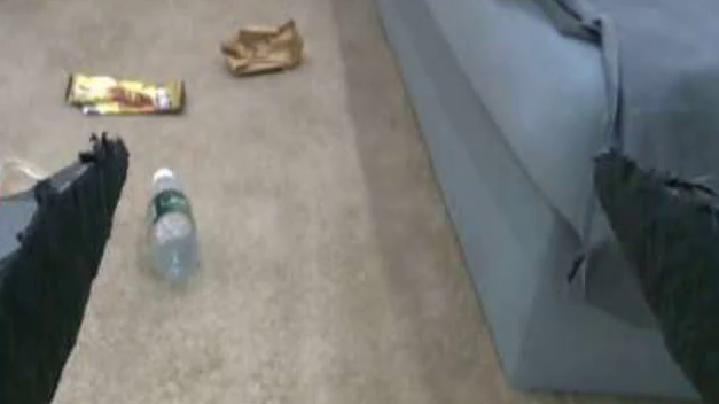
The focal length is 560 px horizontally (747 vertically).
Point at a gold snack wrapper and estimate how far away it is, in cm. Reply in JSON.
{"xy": [98, 94], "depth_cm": 100.1}
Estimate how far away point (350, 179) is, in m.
0.903
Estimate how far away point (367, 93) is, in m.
1.142
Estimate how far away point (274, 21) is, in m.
1.385
